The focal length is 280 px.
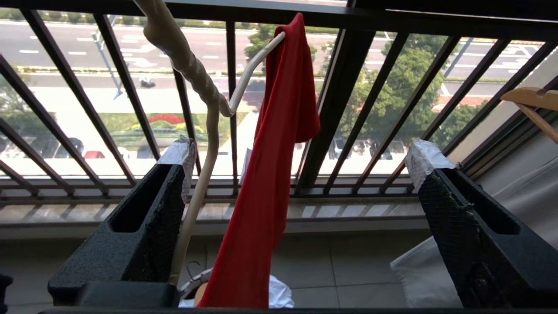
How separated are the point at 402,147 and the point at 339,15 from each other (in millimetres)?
678

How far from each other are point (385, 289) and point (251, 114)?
40.86 inches

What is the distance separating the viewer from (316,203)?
3.873 feet

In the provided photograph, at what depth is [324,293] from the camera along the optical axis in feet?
4.11

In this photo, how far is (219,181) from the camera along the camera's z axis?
113.7cm

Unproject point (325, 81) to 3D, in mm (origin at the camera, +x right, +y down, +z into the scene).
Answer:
(127, -211, 772)

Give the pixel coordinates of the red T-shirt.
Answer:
(266, 174)

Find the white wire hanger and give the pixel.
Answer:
(213,139)

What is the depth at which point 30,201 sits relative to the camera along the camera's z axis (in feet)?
3.58

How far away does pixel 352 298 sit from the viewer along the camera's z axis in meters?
1.26

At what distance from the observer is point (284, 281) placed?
49.42 inches

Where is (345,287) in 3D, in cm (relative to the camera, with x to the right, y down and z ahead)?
(30.2, 59.1, 127.6)

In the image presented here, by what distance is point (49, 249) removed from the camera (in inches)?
48.80

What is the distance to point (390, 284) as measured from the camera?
1300 mm

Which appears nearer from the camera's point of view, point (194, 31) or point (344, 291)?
point (194, 31)

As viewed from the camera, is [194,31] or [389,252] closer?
[194,31]

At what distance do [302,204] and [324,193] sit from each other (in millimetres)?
104

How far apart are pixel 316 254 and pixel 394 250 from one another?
39.4 cm
